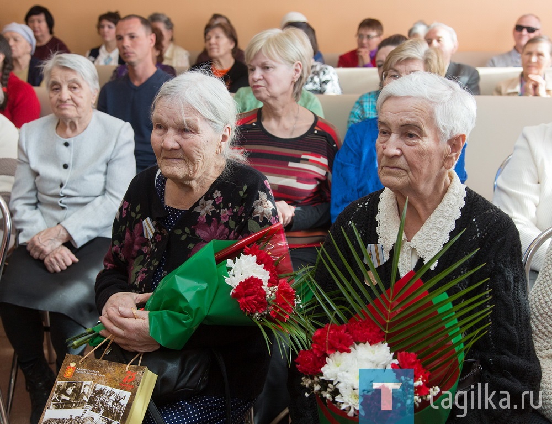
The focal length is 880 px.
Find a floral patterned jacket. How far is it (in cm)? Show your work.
Pixel: (186, 237)
Edges: (157, 168), (244, 397)
Apparent size = √((244 − 157)² + (397 − 168)²) = 245 px
Physical size ≈ 52.0 cm
Depth = focal length × physical size ÷ apparent size = 880 × 52.0 ÷ 245 = 186.8 cm
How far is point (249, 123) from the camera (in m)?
2.55
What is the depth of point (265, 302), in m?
1.57
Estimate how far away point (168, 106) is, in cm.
185.5
